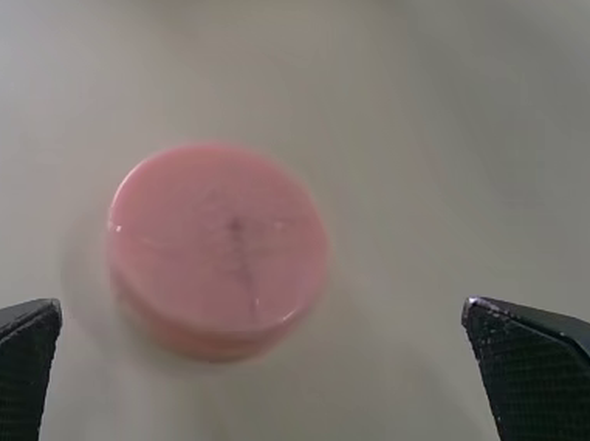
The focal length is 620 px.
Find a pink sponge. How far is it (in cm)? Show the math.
Pixel: (217, 245)
Endpoints: (134, 168), (292, 326)
Apparent size = √((292 - 134)² + (326 - 168)²) = 223 px
Actual size ≈ 5.3 cm
Distance = focal length × actual size / apparent size = 620 × 5.3 / 223 = 14.7 cm
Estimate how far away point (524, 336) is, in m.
0.084
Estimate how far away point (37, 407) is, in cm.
9.0
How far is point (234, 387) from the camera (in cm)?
14.3
